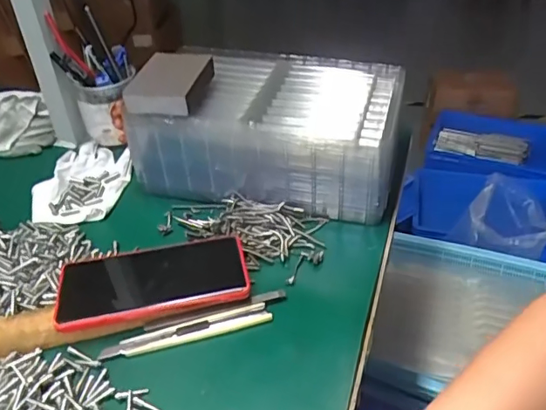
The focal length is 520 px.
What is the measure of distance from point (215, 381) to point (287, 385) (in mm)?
55

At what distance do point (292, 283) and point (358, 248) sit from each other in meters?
0.082

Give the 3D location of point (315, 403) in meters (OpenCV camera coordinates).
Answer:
(0.031, 0.147, 0.384)

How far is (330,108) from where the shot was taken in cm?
53.2

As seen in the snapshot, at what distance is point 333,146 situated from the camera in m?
0.491

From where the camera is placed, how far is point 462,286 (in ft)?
2.718

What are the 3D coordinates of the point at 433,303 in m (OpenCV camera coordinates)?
(0.249, 0.153, 0.808)

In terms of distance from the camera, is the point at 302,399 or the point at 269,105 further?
the point at 269,105

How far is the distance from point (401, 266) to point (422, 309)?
0.088 metres

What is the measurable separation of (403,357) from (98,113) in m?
0.527

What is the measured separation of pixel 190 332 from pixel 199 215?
0.157 m

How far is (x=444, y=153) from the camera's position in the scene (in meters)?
1.549

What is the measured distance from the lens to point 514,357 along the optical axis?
1.069 ft

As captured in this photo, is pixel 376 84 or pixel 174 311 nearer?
pixel 174 311

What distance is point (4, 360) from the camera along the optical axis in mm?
415

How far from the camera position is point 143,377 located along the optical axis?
0.401m

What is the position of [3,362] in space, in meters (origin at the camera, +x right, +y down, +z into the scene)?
(-0.215, 0.126, 0.414)

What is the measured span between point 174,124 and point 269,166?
104 mm

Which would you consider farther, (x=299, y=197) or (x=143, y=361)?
(x=299, y=197)

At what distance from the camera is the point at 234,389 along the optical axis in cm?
39.6

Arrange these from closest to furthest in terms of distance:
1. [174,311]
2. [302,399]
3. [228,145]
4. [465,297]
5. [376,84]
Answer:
[302,399], [174,311], [228,145], [376,84], [465,297]

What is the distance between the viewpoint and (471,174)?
1465 millimetres

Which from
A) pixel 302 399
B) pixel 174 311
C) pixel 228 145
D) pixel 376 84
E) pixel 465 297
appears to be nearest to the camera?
pixel 302 399
